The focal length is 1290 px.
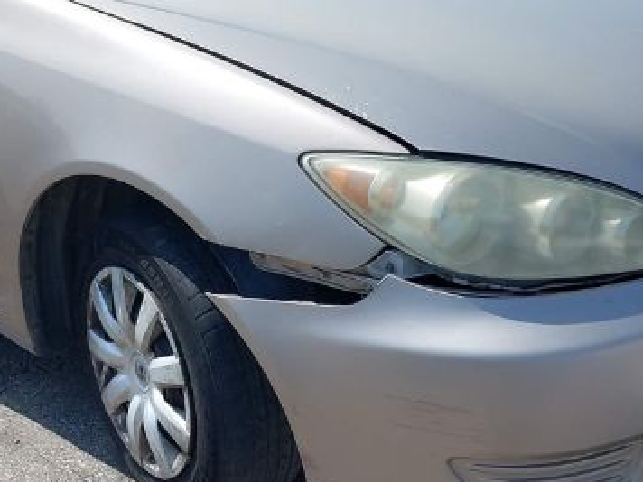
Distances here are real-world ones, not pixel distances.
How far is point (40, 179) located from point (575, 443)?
1286 millimetres

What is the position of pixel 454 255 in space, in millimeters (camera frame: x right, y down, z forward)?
(236, 25, 2335)

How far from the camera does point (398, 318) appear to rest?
7.65 feet

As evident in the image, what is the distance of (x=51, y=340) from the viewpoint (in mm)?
3176

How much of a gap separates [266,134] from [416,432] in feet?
2.03

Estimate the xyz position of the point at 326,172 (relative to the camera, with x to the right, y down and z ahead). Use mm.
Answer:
(8, -128, 2393)

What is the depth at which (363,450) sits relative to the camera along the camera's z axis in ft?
8.08

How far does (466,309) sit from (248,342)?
46 cm

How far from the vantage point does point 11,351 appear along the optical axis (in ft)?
12.6

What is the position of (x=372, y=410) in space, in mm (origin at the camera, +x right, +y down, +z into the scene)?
(93, 311, 2400)

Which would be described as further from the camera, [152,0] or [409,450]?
[152,0]

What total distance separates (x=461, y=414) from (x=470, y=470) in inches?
5.4

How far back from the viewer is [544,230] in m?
2.35

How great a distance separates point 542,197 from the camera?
7.76ft

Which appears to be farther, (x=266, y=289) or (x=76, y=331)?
(x=76, y=331)

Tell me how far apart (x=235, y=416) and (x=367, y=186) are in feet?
1.88

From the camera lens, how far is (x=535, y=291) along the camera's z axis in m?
2.33

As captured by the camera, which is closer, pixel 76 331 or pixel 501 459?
pixel 501 459

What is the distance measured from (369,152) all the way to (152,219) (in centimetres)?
56

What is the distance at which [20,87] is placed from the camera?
286 centimetres

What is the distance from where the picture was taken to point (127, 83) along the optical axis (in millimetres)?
2654
